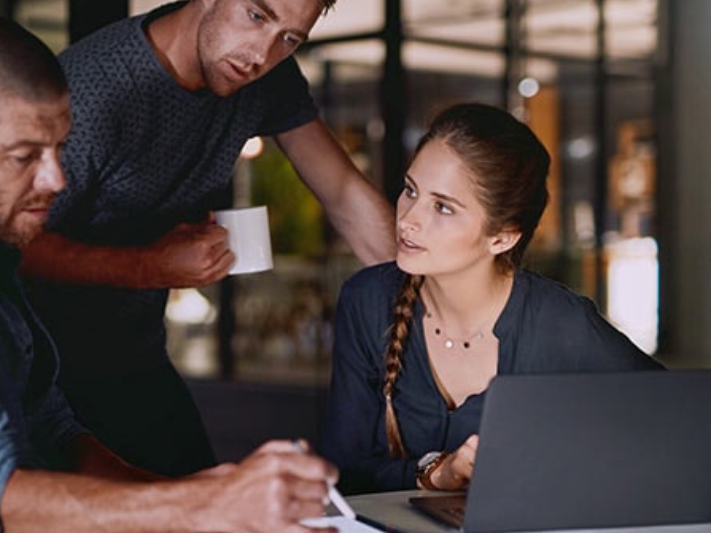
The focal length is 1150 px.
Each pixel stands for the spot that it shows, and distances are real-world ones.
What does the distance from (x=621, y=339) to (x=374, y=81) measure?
504 cm

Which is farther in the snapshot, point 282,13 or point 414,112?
point 414,112

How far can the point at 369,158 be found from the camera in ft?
16.4

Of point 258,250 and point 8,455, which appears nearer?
point 8,455

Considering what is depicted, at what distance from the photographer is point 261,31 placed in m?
2.41

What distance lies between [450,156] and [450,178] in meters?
0.05

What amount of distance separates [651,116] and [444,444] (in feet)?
23.3

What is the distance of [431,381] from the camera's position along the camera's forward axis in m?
2.28

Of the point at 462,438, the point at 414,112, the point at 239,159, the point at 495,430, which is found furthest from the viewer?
the point at 414,112

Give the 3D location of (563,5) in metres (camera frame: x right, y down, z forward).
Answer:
(1.57, -1.97, 8.66)

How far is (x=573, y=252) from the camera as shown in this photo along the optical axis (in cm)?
899

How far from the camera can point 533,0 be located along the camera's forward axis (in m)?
8.42

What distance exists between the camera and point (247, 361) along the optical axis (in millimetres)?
7671

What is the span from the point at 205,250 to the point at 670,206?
6.79 m

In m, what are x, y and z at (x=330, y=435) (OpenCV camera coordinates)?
(-0.05, 0.33, 2.25)

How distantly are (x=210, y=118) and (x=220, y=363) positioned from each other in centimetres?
509

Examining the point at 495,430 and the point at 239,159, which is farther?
the point at 239,159

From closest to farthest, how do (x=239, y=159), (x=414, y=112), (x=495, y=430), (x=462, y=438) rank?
(x=495, y=430)
(x=462, y=438)
(x=239, y=159)
(x=414, y=112)

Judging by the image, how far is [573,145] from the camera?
31.8ft

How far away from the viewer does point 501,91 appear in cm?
777

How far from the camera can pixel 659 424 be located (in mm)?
1509

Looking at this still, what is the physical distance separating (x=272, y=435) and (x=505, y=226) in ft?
12.0

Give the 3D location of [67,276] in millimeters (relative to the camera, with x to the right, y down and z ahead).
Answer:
(-601, 20, 2367)
